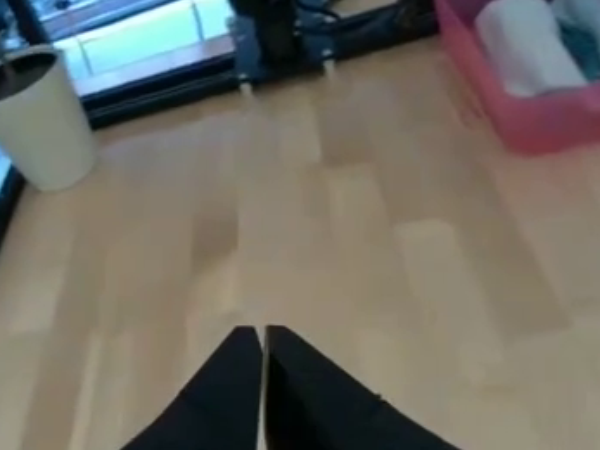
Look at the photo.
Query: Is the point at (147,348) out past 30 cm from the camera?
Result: Yes.
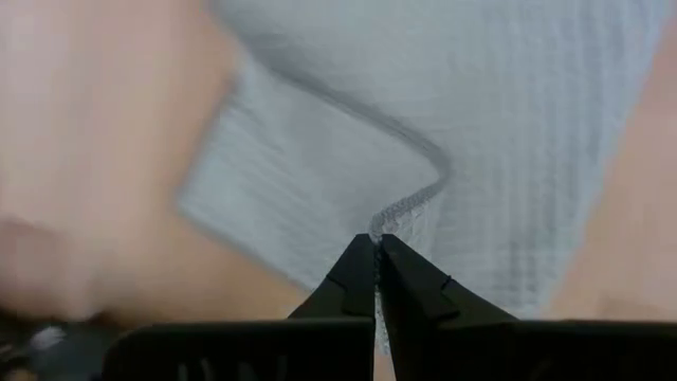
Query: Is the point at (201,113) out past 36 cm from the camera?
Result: No.
